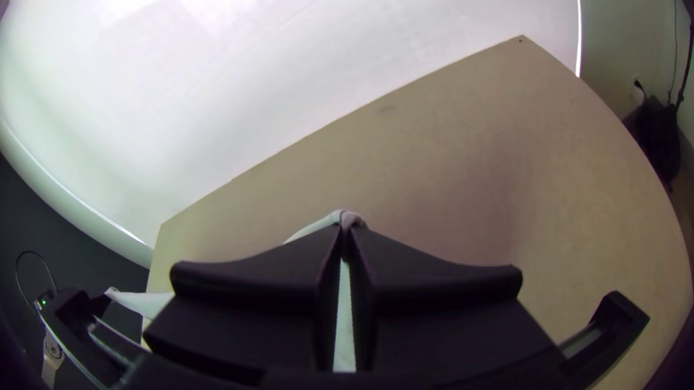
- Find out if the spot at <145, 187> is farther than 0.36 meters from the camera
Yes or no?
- yes
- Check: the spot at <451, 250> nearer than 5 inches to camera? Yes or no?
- no
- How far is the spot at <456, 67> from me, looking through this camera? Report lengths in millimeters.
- 373 millimeters
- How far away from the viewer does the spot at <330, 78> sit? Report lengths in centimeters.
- 43.0 centimeters
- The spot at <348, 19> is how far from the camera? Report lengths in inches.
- 13.9 inches
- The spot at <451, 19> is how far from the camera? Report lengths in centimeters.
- 35.6 centimeters
